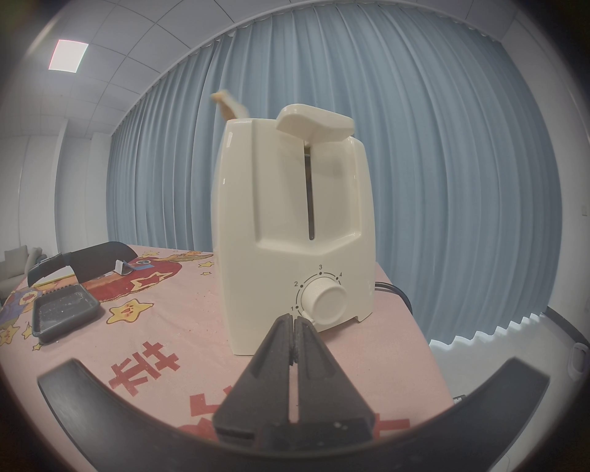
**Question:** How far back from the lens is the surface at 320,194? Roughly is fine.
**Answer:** 0.11 m

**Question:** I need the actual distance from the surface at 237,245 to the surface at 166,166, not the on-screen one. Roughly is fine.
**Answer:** 1.69 m

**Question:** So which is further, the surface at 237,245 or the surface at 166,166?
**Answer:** The surface at 166,166

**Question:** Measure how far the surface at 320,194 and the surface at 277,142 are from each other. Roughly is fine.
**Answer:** 0.04 m

